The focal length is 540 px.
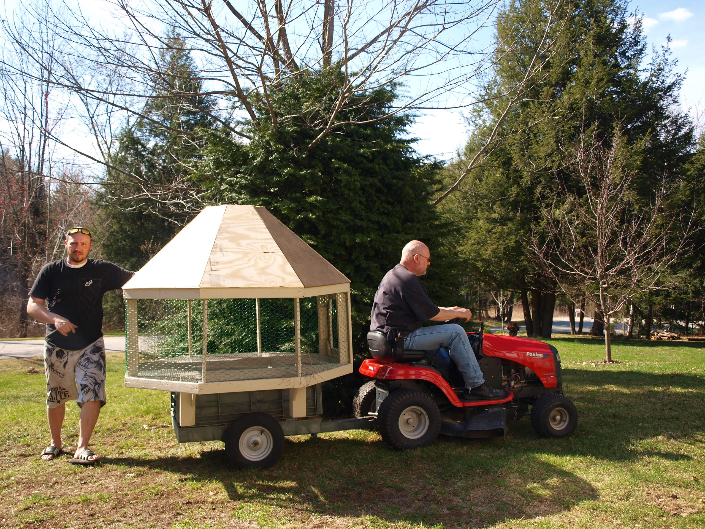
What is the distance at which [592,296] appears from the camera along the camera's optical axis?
579 inches

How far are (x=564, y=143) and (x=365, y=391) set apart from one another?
15.2 meters

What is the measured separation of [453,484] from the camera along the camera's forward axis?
4.17 m

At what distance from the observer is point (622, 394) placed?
7.60 meters

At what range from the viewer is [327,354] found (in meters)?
5.85

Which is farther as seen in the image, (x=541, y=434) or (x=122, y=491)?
(x=541, y=434)

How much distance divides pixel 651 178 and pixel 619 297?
6.66 meters

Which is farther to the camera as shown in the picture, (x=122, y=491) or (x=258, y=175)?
(x=258, y=175)

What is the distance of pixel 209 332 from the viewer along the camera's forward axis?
624cm

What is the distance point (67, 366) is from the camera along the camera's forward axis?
4695mm

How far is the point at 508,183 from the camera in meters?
19.7

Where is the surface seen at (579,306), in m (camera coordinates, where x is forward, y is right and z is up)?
(14.33, 6.06, -1.12)

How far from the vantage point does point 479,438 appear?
5324 millimetres

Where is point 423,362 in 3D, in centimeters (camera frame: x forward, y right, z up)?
(516, 68, -95)

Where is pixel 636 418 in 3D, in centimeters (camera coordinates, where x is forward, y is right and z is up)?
(614, 325, -176)

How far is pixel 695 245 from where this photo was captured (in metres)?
19.8

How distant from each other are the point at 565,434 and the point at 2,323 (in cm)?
2366

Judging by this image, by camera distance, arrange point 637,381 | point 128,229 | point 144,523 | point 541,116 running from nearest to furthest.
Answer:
point 144,523
point 637,381
point 541,116
point 128,229

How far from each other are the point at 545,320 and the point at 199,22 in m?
18.6

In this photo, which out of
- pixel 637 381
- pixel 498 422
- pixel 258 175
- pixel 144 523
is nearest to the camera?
pixel 144 523

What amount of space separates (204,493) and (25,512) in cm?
117

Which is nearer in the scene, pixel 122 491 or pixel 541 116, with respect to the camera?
pixel 122 491

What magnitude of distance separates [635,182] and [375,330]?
1580 centimetres
